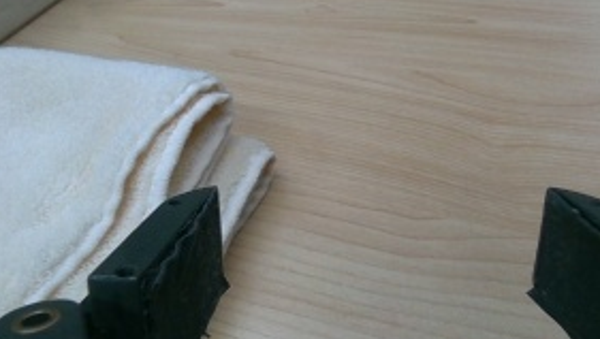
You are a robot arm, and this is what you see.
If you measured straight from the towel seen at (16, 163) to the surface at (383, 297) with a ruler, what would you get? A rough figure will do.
6 in

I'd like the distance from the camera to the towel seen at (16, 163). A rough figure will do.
7 in

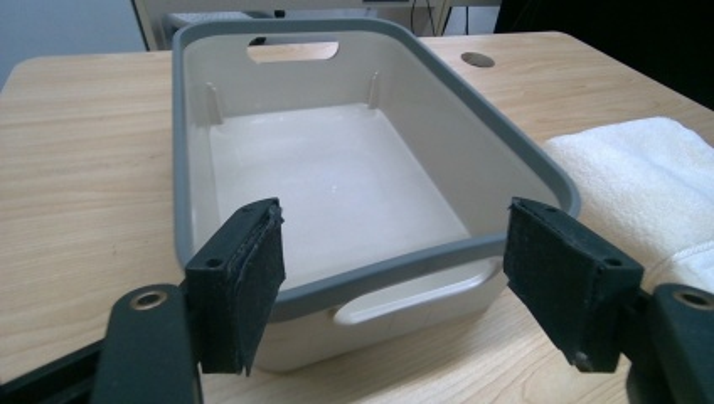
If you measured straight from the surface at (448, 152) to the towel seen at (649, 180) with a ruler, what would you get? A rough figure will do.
5 in

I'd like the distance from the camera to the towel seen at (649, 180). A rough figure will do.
10 in

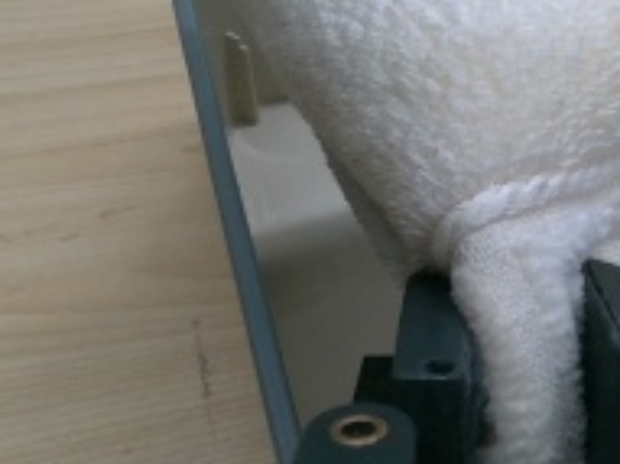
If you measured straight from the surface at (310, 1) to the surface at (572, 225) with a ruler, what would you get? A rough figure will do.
2 in

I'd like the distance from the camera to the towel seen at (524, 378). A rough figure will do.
3 in

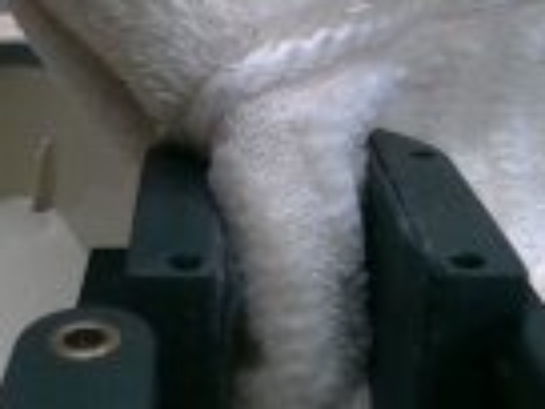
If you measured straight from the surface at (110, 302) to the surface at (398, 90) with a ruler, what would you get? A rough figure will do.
2 in

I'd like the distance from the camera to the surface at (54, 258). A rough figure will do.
16 in

